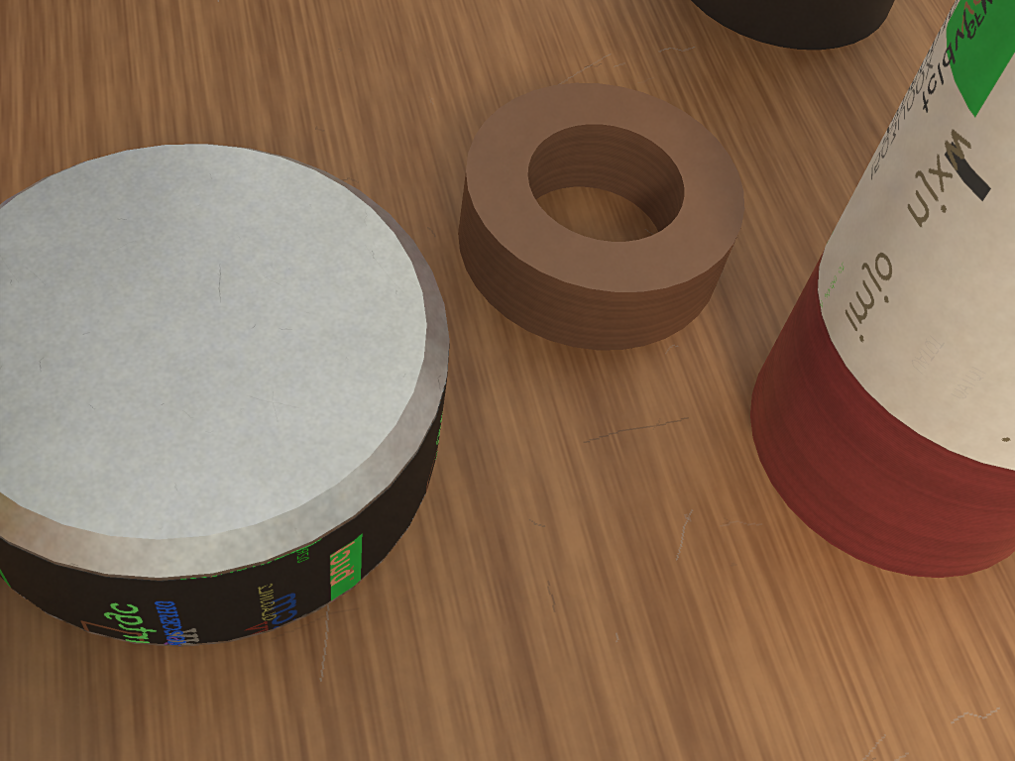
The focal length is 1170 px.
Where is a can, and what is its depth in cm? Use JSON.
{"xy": [208, 391], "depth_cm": 17.8}
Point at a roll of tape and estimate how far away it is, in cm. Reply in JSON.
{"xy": [578, 270], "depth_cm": 22.1}
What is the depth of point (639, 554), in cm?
21.0
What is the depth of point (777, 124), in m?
0.278
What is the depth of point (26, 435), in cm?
17.0
